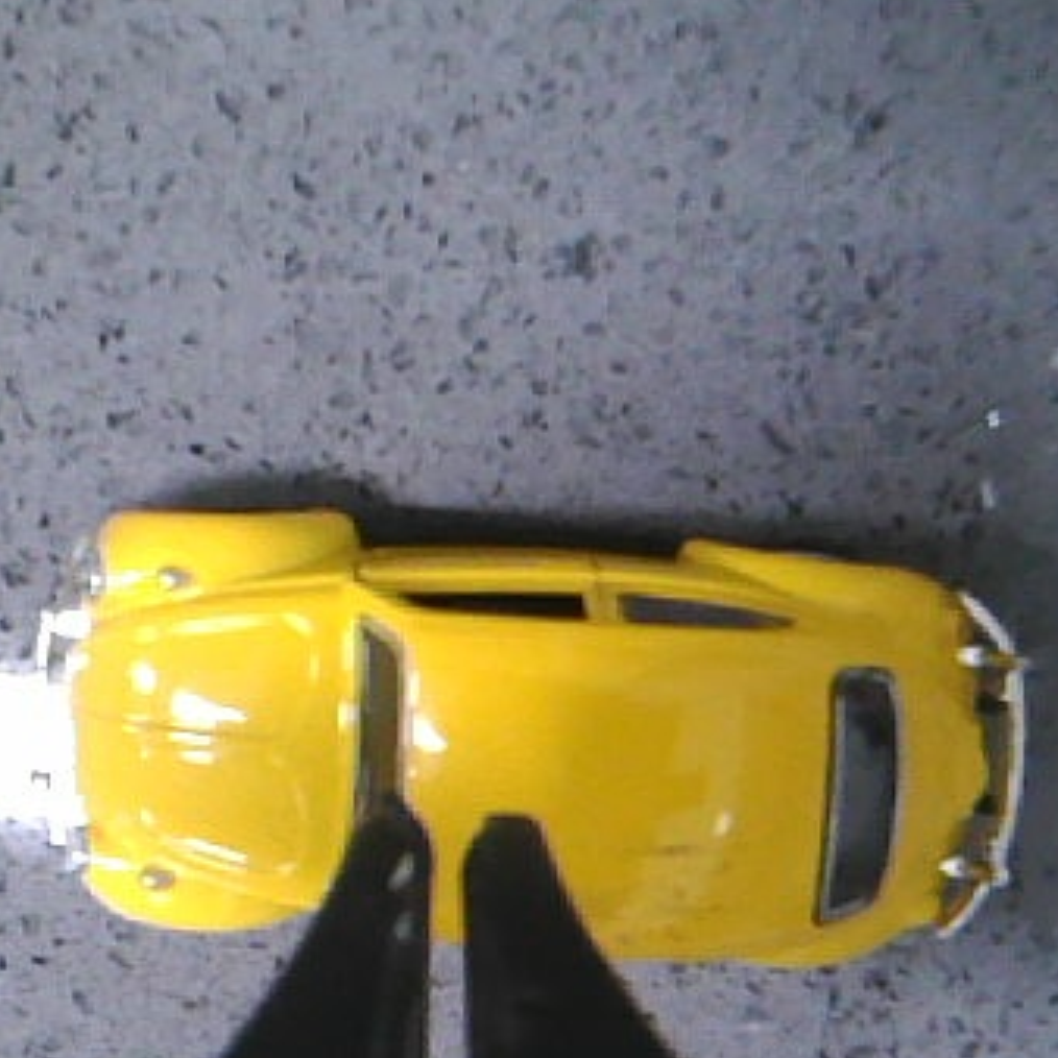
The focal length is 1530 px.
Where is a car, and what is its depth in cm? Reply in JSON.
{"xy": [759, 746], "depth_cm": 15.5}
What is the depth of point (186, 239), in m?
0.188
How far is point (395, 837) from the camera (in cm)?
11.0
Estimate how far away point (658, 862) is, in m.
0.154
